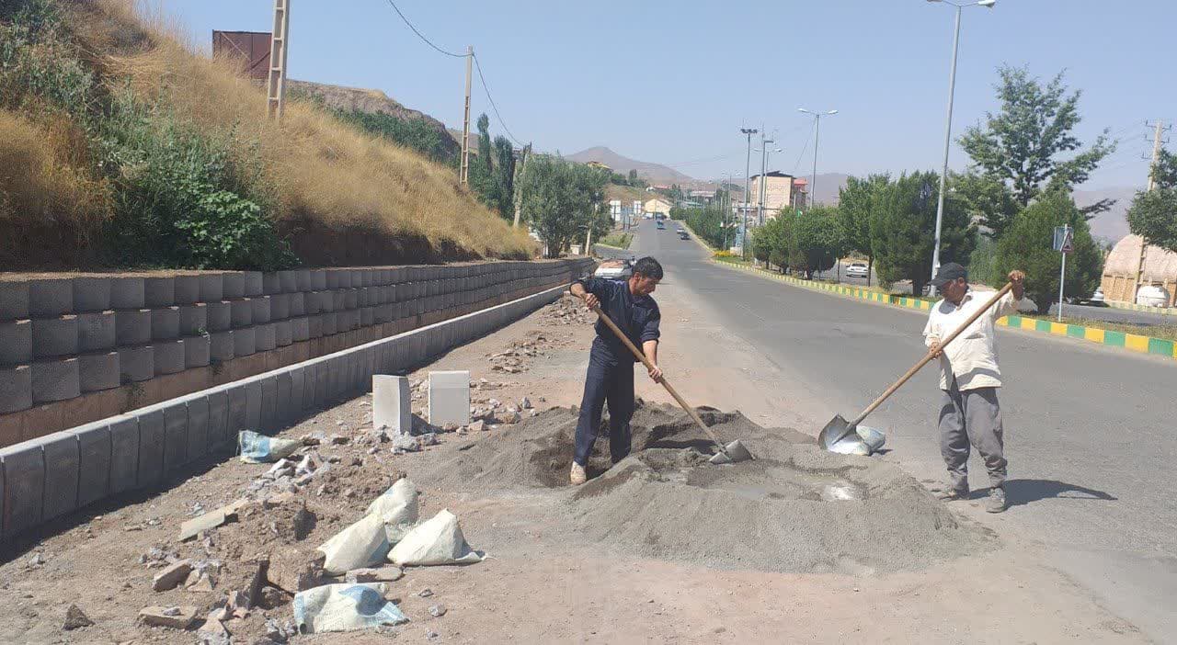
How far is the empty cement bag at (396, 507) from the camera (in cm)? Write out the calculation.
Opposite edges: (369, 514), (410, 479)
Real size ~ 28.0 cm
Size in pixels = sqrt((410 - 369)**2 + (514 - 479)**2) = 54 px
Focal length ~ 980 px
Distance = focal length * real size / size in pixels = 980 * 28.0 / 54 = 508.1 cm
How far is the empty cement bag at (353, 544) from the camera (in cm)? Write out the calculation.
Opposite edges: (323, 568), (387, 532)
Real size ~ 34.5 cm
Size in pixels = sqrt((387 - 323)**2 + (568 - 532)**2) = 73 px
Distance = focal length * real size / size in pixels = 980 * 34.5 / 73 = 463.2 cm
